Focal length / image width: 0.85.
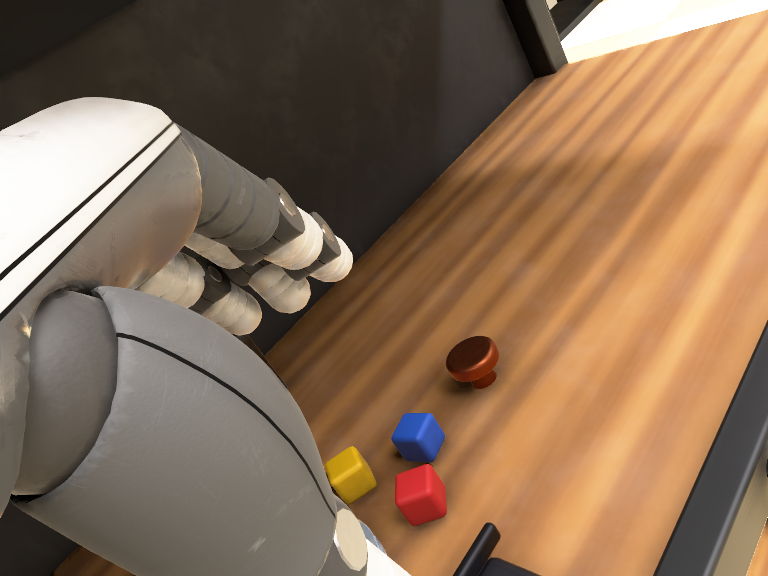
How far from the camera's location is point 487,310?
0.57m

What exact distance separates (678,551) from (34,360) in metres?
0.28

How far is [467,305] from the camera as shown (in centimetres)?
58.9

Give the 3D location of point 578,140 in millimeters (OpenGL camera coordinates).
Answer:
(222, 168, -754)

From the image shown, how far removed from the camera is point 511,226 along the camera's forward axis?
26.29 inches

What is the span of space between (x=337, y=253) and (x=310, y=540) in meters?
0.15

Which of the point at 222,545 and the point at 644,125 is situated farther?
the point at 644,125

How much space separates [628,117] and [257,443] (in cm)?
72.6

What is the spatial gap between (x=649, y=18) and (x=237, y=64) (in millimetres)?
3848

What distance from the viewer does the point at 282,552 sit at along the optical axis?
11.8 centimetres

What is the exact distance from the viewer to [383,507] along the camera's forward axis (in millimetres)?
440

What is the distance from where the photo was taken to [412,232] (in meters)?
0.78

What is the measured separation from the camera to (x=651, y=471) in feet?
1.19

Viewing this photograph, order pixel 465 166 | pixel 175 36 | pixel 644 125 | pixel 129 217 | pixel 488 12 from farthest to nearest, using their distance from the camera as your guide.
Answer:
pixel 488 12 > pixel 465 166 > pixel 644 125 > pixel 175 36 > pixel 129 217

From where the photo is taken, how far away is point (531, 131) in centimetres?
84.7

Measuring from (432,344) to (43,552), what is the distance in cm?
38.0

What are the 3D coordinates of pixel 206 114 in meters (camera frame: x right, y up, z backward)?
(-0.177, 0.173, -0.660)

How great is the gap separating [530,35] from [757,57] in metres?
0.35

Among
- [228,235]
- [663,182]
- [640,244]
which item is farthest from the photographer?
[663,182]

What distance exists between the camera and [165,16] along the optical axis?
630 mm

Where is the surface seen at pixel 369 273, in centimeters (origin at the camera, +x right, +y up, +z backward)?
(-1.6, 1.6, -74.5)

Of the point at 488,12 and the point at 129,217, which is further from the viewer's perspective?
the point at 488,12
